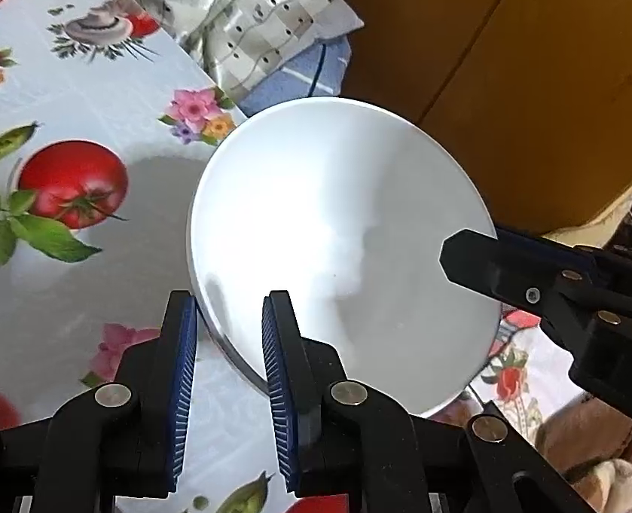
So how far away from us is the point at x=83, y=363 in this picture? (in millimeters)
202 millimetres
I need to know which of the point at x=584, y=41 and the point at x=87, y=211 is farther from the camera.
the point at x=584, y=41
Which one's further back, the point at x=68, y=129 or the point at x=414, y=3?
the point at x=414, y=3
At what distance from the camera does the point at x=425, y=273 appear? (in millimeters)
180 millimetres
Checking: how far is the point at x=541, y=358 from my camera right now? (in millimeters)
728 millimetres
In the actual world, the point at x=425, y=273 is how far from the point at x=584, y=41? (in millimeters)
718 millimetres
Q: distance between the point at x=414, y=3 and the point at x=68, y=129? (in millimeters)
784 millimetres
